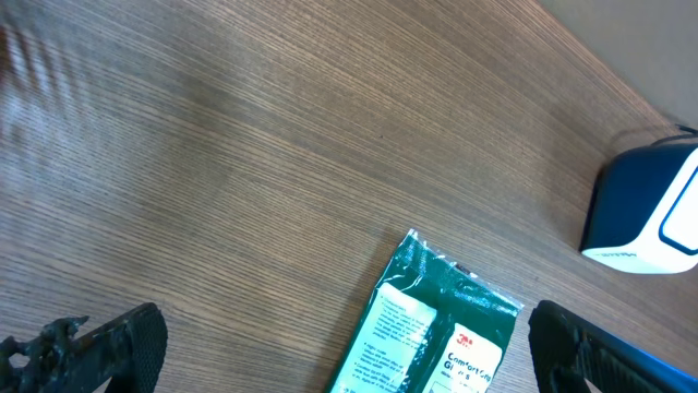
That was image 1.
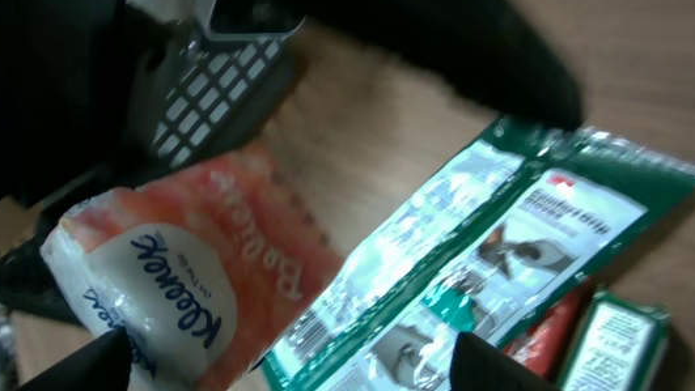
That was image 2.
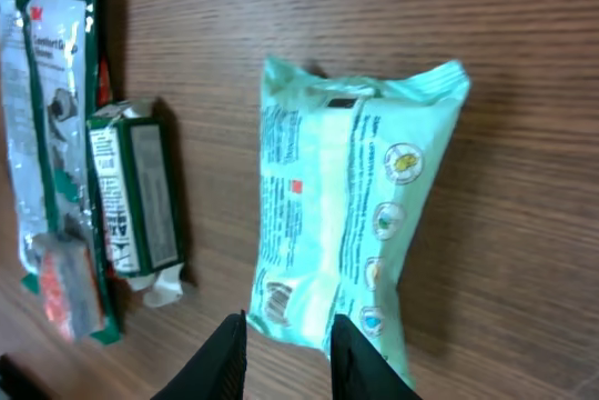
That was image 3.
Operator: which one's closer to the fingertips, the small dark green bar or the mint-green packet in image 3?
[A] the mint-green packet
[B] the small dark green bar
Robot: A
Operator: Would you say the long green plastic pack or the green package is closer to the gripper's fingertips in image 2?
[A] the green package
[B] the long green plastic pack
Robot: A
